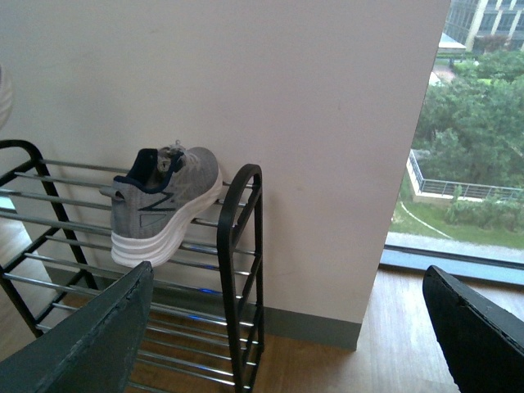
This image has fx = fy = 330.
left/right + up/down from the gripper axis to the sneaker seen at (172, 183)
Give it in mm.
The gripper should go 126 mm to the left and 124 mm down.
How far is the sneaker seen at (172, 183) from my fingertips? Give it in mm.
350 mm away.
